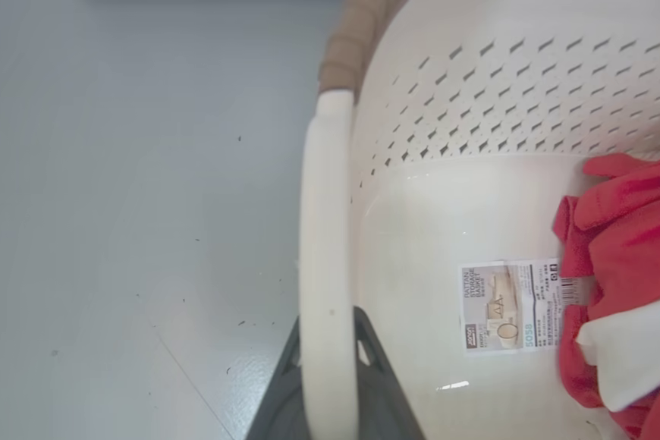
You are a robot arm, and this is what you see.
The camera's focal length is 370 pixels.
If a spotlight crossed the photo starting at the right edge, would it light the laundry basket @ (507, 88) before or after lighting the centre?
Before
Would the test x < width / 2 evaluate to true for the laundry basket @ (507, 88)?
No
